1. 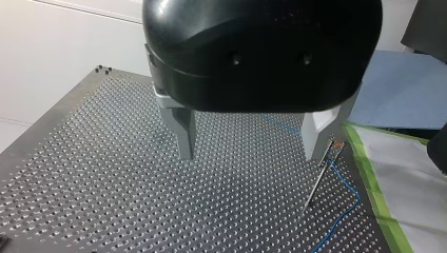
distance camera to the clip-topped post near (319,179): 658 millimeters.
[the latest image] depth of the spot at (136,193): 615 millimeters.
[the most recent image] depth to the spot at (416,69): 1341 millimeters.
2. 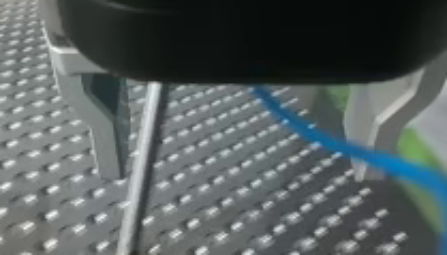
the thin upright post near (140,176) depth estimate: 225 millimeters.
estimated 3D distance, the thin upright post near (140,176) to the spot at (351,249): 116 millimeters.
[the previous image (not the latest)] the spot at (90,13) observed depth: 1446 millimeters.
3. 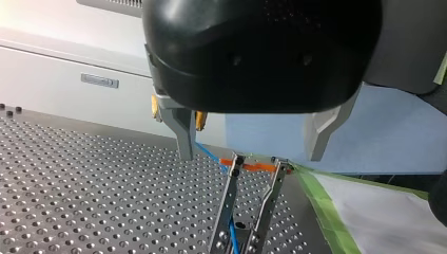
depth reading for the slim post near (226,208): 178 millimeters.
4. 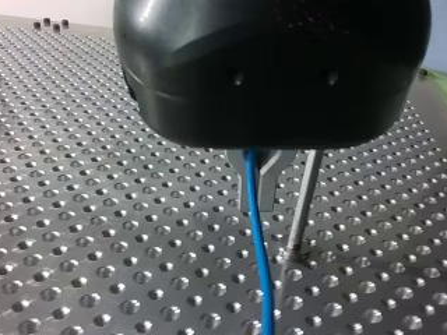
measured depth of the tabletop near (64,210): 267 millimeters.
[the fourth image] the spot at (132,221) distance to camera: 263 millimeters.
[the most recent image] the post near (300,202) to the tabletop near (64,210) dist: 147 millimeters.
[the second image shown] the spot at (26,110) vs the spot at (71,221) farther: The spot at (26,110).
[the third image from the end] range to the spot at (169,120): 373 millimeters.
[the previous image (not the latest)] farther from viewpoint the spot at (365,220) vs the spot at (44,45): The spot at (44,45).
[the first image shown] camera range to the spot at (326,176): 793 millimeters.
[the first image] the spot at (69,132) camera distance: 723 millimeters.
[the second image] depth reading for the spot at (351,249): 293 millimeters.
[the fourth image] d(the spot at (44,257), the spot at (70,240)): 18 millimeters.
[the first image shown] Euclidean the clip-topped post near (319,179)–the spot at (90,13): 1294 millimeters.
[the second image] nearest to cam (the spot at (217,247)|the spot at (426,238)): The spot at (217,247).
